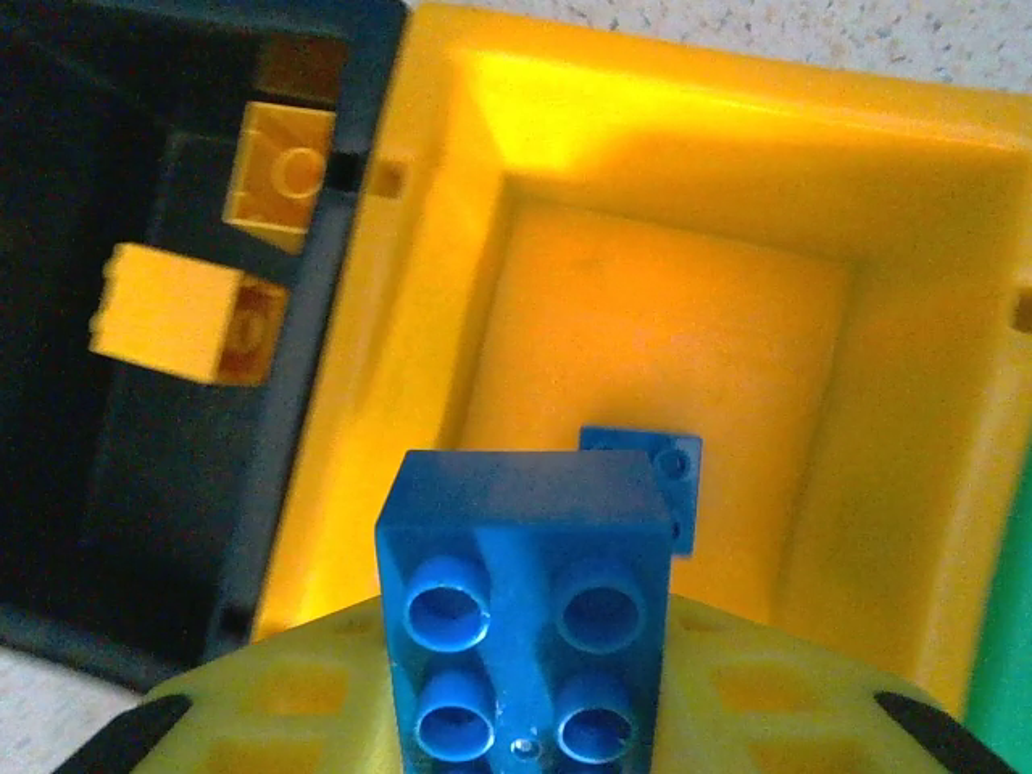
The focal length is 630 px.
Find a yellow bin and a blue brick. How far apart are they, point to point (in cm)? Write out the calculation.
Yellow bin: at (768, 258), depth ≈ 17.7 cm
Blue brick: at (524, 563), depth ≈ 6.5 cm
Difference in the image plane ≈ 8.9 cm
Depth difference = 17.7 - 6.5 = 11.2 cm
Distance = √(difference in the image plane² + depth difference²) = √(8.9² + 11.2²) = 14.3 cm
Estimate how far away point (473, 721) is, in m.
0.071
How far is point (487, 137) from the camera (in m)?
0.141
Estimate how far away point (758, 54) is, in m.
0.183
